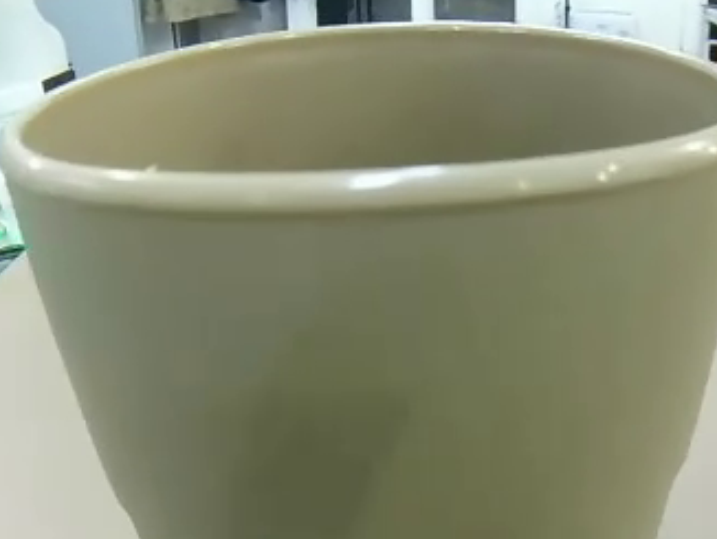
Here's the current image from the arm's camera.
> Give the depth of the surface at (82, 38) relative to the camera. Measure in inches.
148.8 in
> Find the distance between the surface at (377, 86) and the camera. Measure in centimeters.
12.5 cm
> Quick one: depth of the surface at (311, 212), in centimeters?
5.7 cm
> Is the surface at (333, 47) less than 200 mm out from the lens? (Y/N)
Y
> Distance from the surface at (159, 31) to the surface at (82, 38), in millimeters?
414 mm
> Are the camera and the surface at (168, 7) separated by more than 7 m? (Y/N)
N
